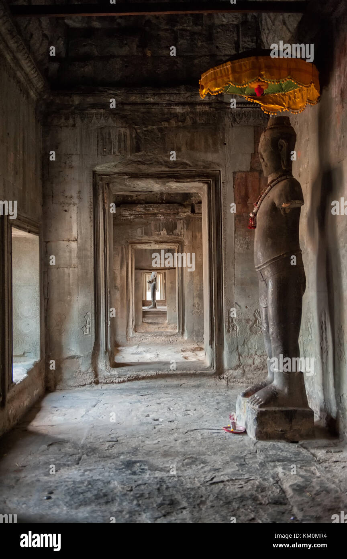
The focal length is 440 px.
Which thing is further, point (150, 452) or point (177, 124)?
point (177, 124)

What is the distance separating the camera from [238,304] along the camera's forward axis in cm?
665

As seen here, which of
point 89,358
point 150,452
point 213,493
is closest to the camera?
point 213,493

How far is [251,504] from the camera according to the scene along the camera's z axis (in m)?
3.06

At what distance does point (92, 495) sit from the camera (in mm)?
3217

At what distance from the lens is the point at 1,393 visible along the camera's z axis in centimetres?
462

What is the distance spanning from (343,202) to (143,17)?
4362 millimetres

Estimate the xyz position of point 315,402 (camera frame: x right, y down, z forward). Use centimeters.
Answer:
(161, 139, 502)

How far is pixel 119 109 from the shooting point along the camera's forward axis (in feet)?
21.7

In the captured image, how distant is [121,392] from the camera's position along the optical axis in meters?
6.32

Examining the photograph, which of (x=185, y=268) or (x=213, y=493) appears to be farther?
(x=185, y=268)

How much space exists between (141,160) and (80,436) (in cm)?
402

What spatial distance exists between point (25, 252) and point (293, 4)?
446 centimetres

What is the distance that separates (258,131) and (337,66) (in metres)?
2.32

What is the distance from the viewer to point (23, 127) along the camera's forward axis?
566 cm

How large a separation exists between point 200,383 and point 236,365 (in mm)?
595

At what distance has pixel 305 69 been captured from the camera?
14.2 feet

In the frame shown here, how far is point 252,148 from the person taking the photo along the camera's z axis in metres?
6.68

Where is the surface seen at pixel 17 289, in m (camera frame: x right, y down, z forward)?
(-2.17, 0.14, 6.18)

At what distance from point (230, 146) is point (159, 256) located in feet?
30.7

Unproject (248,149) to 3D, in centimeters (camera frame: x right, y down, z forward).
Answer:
(113, -195, 668)

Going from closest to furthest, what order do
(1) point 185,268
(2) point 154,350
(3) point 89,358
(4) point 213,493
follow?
1. (4) point 213,493
2. (3) point 89,358
3. (2) point 154,350
4. (1) point 185,268

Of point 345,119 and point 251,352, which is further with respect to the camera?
point 251,352
